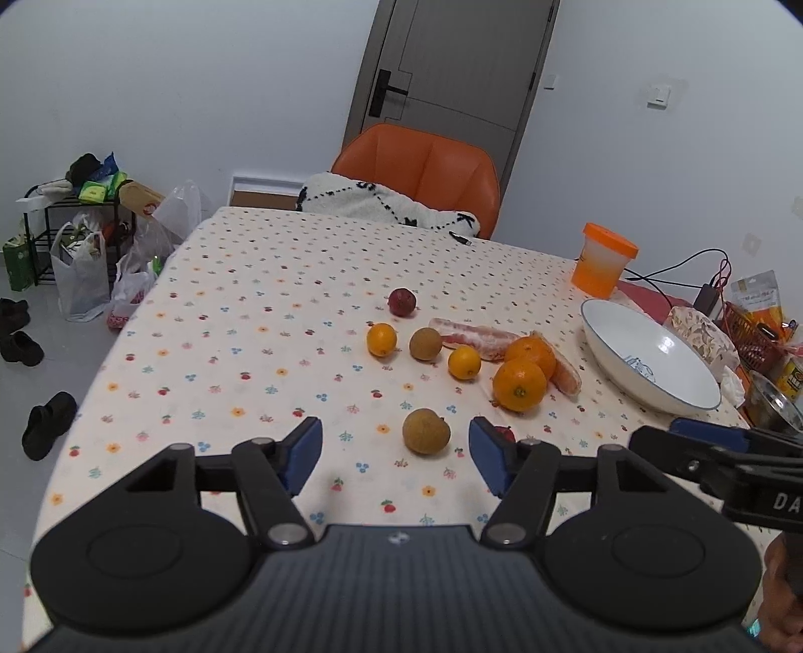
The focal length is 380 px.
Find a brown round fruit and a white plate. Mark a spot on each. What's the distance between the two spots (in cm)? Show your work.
Brown round fruit: at (425, 431), depth ≈ 20.6 cm
White plate: at (645, 359), depth ≈ 39.1 cm
Difference across the image ≈ 29.2 cm
Depth difference = 39.1 - 20.6 = 18.5 cm
Straight-line distance = √(difference across the image² + depth difference²) = √(29.2² + 18.5²) = 34.6 cm
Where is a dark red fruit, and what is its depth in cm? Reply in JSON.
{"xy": [402, 300], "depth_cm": 33.4}
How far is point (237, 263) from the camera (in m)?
0.355
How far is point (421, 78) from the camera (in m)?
1.415
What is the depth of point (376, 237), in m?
0.515
